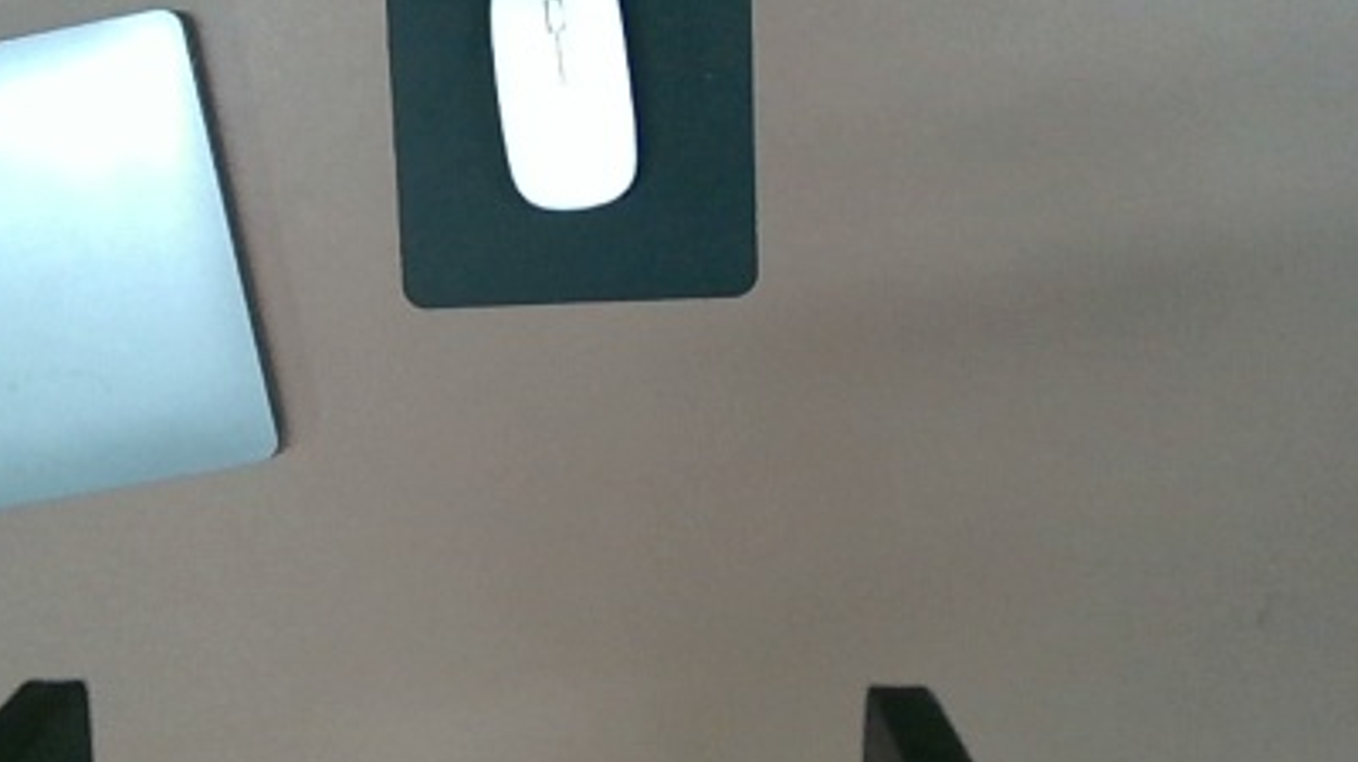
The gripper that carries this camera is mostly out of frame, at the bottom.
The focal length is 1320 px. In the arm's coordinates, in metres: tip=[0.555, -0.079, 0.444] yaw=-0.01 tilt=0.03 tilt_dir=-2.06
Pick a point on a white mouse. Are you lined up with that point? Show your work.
White mouse: at (567, 116)
Spot straight below the gripper: (551, 282)
Gap right in the picture: about 0.009 m
Gap up in the picture: about 0.077 m
Picture right, in the arm's axes = (cos(yaw), sin(yaw)) = (cos(-0.01), sin(-0.01)) = (1.000, -0.010)
Picture up, in the arm's axes = (-sin(yaw), cos(yaw)) = (0.010, 1.000)
Move = gap right * picture right + gap up * picture up = 0.009 * (1.000, -0.010) + 0.077 * (0.010, 1.000) = (0.010, 0.077) m
Goal = tip + move = (0.555, -0.079) + (0.010, 0.077) = (0.565, -0.002) m
Length of the move = sqrt(0.010^2 + 0.077^2) = 0.078 m
Lined up (within 0.02 m)? 0.078 >= 0.02, so no
